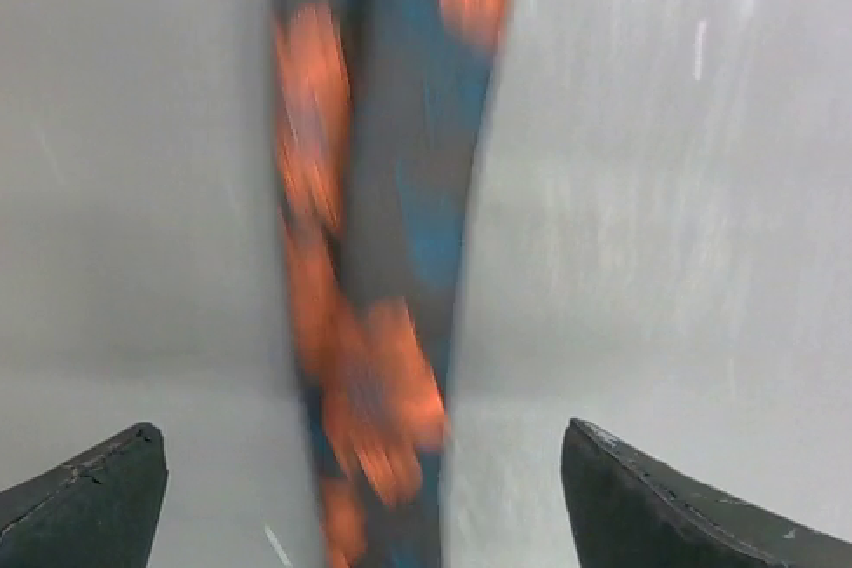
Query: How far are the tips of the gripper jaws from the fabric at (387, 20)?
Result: 9.4 cm
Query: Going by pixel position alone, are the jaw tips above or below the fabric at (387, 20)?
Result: below
